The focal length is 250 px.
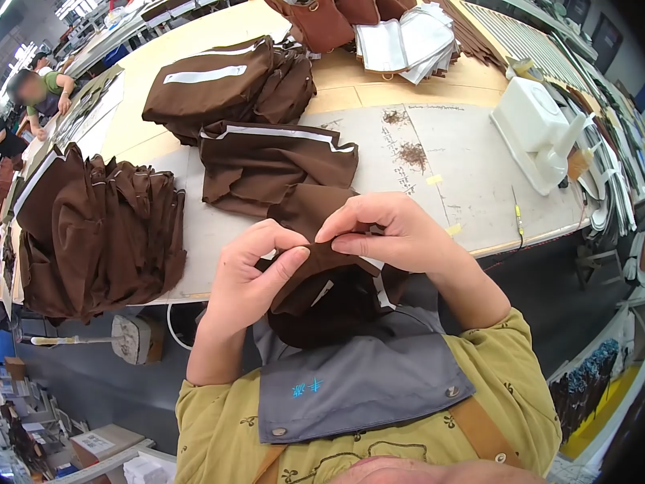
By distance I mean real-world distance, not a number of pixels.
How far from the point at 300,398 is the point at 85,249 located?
1.070 ft

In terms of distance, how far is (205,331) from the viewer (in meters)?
0.24

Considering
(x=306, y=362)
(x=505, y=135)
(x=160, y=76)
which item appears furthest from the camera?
(x=505, y=135)

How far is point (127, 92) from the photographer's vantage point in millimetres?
619

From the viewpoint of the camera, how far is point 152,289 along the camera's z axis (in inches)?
15.15

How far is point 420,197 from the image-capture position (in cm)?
44.5

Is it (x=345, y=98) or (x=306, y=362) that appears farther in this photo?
(x=345, y=98)

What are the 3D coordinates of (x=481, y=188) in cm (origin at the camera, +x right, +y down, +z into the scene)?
(34.4, -11.0, 44.7)

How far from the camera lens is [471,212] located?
1.420 feet

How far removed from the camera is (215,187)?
0.46 meters

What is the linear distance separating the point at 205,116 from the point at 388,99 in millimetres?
416

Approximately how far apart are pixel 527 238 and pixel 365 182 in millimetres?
391

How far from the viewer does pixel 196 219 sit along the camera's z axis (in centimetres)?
46.3

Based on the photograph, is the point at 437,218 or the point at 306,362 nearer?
the point at 306,362

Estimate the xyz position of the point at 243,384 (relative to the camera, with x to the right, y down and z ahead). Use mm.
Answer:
(-102, 195, 286)

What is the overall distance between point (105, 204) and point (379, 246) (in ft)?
1.22

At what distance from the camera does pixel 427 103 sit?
1.662 feet

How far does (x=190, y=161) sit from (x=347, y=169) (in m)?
0.36

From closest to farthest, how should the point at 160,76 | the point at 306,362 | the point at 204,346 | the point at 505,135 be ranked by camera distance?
the point at 204,346
the point at 306,362
the point at 160,76
the point at 505,135

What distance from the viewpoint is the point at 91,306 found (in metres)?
0.24

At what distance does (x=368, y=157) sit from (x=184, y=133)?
38.7 centimetres

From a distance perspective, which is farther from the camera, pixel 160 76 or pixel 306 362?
pixel 160 76

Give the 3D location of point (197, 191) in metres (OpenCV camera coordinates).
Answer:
(-0.270, -0.110, 0.483)
